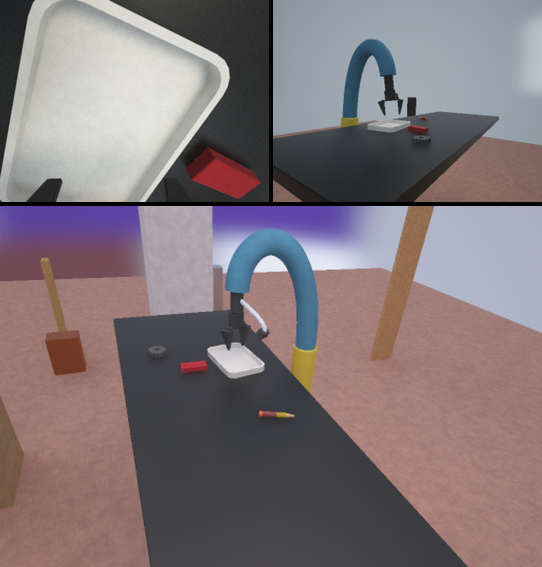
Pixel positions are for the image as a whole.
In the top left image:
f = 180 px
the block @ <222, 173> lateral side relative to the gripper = right
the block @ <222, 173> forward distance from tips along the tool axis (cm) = 4.5
